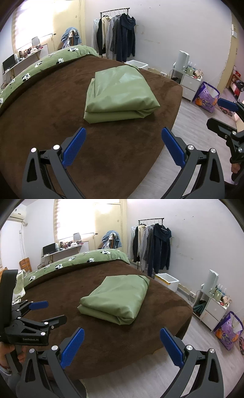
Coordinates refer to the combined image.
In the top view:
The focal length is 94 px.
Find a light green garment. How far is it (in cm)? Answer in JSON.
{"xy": [120, 93], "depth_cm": 32.6}
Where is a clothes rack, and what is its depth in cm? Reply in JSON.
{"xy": [117, 36], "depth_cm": 105.5}
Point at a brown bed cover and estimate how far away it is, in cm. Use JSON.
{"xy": [45, 107], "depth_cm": 37.3}
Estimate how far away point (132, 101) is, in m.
0.300
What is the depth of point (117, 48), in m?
1.154
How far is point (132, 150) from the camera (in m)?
0.244
